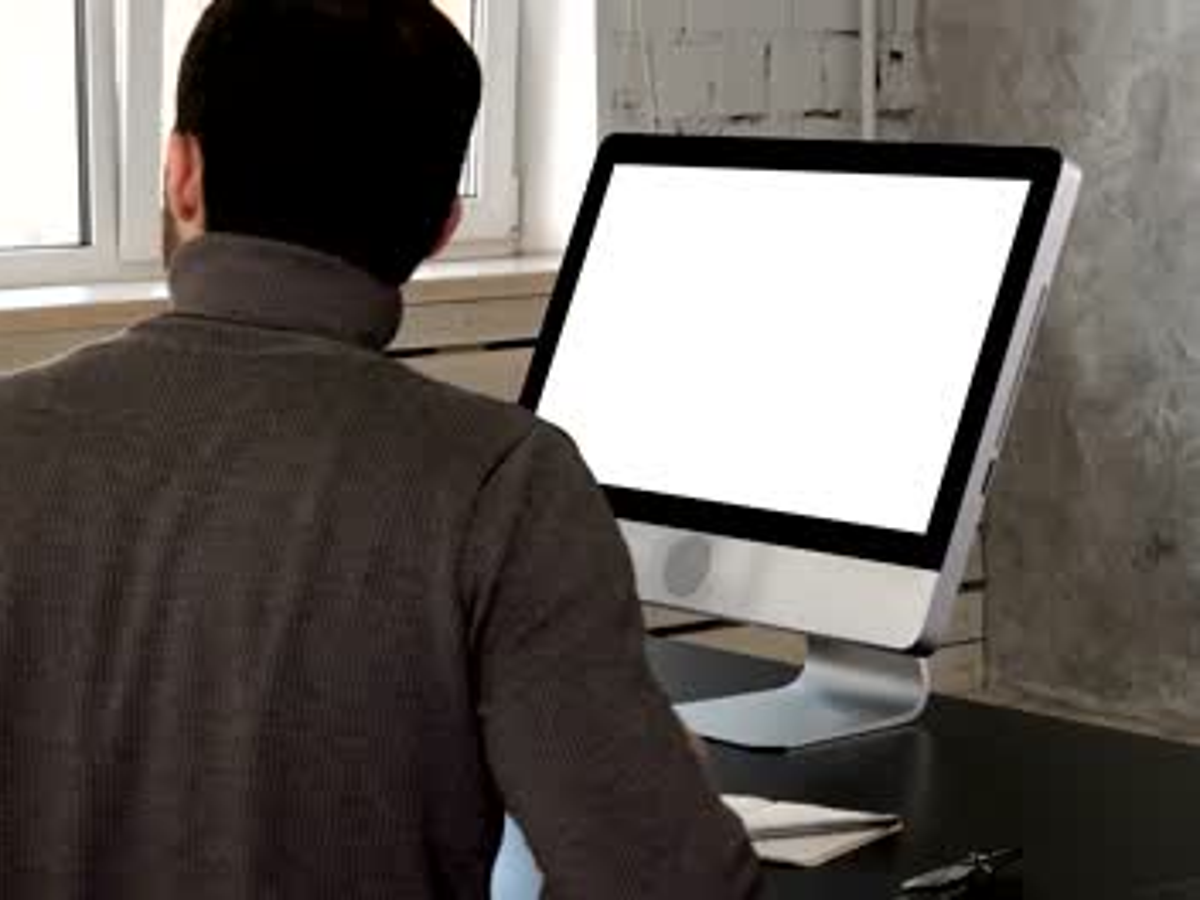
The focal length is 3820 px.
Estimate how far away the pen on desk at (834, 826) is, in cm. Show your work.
Edge pixels: (749, 834), (899, 819)
Real size ≈ 11.8 cm
Apparent size = √((899 − 749)² + (834 − 819)²) = 151 px
Distance from the camera = focal length × real size / apparent size = 3820 × 11.8 / 151 = 298.5 cm
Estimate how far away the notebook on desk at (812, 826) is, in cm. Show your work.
Edge pixels: (724, 803), (902, 825)
Real size ≈ 14.0 cm
Apparent size = √((902 − 724)² + (825 − 803)²) = 179 px
Distance from the camera = focal length × real size / apparent size = 3820 × 14.0 / 179 = 298.8 cm
